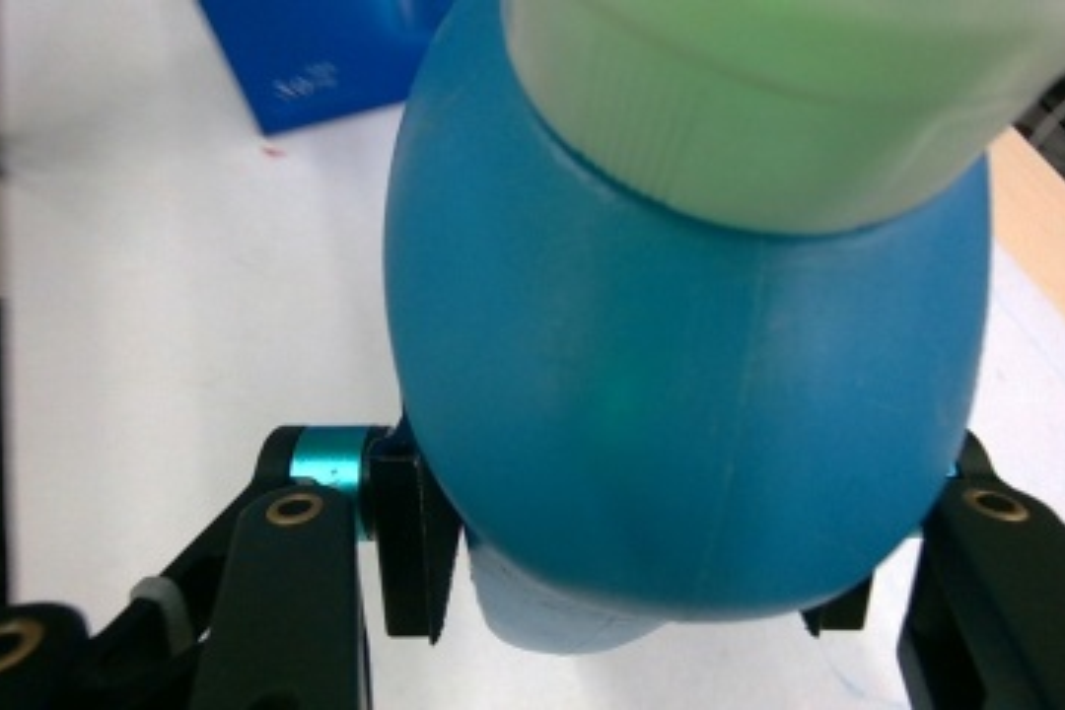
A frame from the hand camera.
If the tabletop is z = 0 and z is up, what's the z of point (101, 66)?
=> 0.0 inches
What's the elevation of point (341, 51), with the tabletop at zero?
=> 1.8 inches
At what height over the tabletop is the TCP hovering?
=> 7.1 inches
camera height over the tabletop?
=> 11.2 inches
